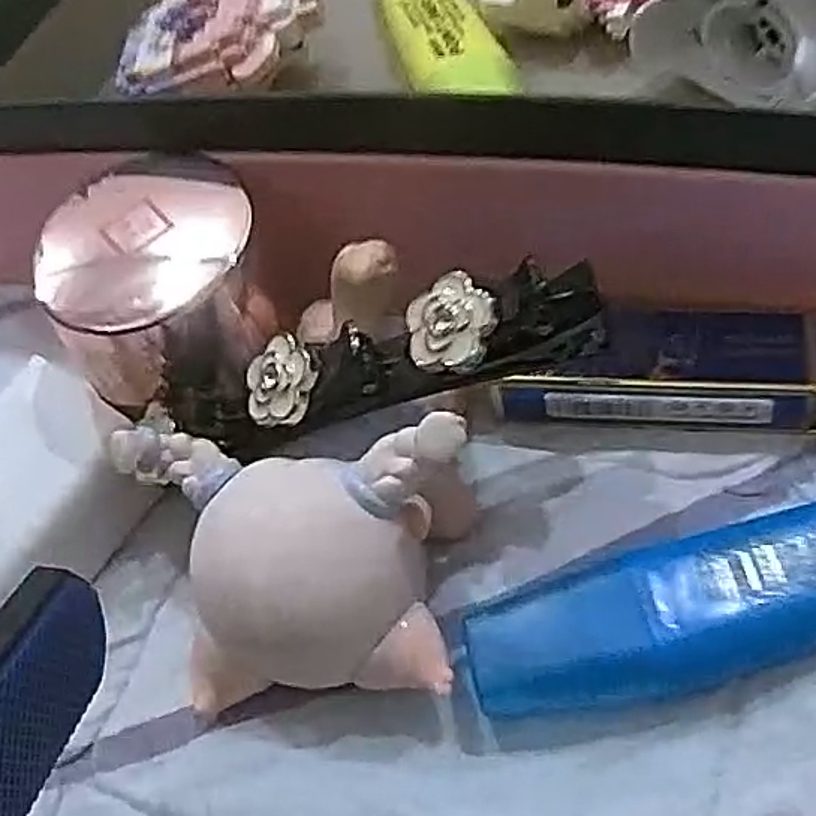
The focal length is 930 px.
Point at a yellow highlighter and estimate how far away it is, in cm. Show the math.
Position in the image: (437, 33)
Opposite edges: (395, 51), (480, 16)
Span in pixels = √((480 − 395)² + (51 − 16)²) = 92 px
Actual span ≈ 2.6 cm
Distance = focal length × actual span ÷ span in pixels = 930 × 2.6 ÷ 92 = 26.3 cm
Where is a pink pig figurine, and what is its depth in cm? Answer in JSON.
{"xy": [304, 566], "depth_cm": 14.0}
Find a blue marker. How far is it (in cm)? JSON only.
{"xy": [662, 620], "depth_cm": 14.2}
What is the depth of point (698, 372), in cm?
17.5
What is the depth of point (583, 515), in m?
0.172
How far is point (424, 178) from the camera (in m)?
0.174
